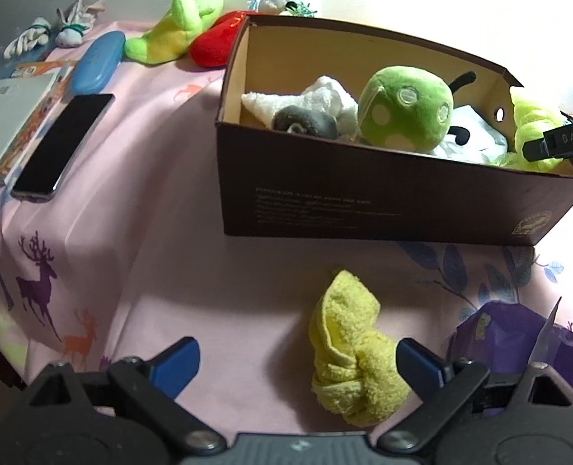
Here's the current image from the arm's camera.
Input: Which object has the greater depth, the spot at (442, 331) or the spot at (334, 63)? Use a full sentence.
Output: Of the pair the spot at (442, 331) and the spot at (334, 63), the one farther out is the spot at (334, 63).
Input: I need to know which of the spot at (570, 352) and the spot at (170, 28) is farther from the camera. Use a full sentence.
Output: Between the spot at (570, 352) and the spot at (170, 28), the greater distance from the camera belongs to the spot at (170, 28).
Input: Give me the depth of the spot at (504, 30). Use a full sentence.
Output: The camera depth at the spot at (504, 30) is 46.6 cm.
